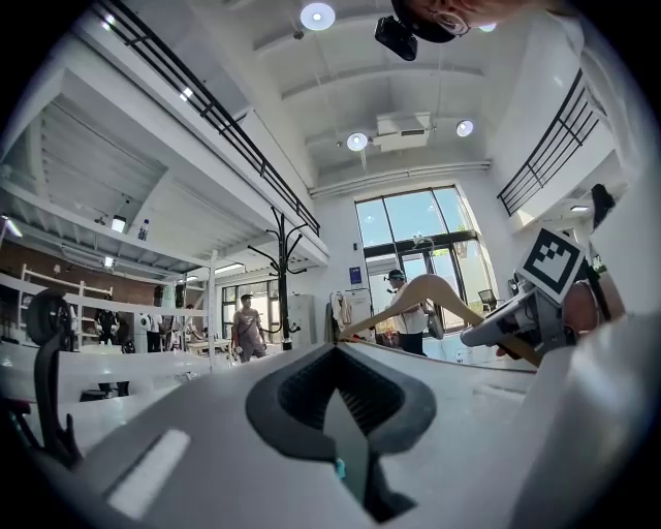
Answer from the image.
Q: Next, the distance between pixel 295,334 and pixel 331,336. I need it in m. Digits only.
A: 0.88
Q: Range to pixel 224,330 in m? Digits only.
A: 4.67
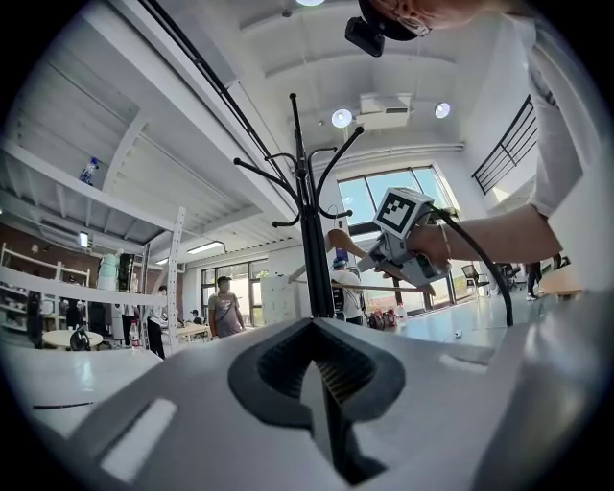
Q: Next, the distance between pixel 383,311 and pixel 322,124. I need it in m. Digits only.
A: 5.39
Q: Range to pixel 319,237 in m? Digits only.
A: 0.34
